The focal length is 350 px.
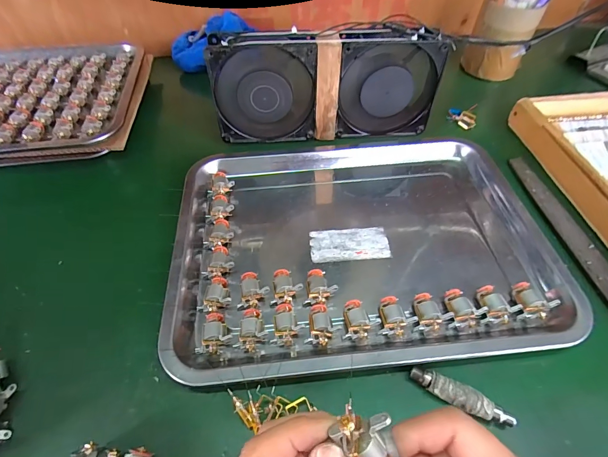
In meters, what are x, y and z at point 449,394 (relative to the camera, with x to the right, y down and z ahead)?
(0.104, 0.119, 0.248)

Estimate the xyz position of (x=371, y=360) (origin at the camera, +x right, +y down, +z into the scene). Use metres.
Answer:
(0.051, 0.099, 0.261)

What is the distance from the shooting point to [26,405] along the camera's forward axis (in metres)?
0.258

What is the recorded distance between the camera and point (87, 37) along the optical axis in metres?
0.568

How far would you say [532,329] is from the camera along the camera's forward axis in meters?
0.298

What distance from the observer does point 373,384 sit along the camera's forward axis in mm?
268

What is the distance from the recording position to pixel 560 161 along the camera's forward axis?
0.388 meters

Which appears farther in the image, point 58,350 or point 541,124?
point 541,124

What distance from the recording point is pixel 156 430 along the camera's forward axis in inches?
9.77

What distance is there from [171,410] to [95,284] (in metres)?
0.148

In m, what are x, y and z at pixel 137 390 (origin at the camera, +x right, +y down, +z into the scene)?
(-0.128, 0.124, 0.265)

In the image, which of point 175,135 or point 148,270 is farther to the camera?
point 175,135

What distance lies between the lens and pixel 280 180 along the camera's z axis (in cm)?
51.7

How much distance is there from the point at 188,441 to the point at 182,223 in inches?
7.53

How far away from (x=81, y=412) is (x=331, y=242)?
0.246 metres

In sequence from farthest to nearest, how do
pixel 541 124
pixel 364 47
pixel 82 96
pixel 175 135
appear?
pixel 175 135 > pixel 82 96 > pixel 541 124 > pixel 364 47

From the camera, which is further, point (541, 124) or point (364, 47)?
point (541, 124)

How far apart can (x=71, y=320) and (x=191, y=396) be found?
135 mm

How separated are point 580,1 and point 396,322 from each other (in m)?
0.759

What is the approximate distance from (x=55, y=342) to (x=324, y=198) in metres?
0.372

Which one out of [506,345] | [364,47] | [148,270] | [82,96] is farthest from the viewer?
[82,96]

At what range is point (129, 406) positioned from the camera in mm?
258

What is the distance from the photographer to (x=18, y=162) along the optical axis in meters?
0.419
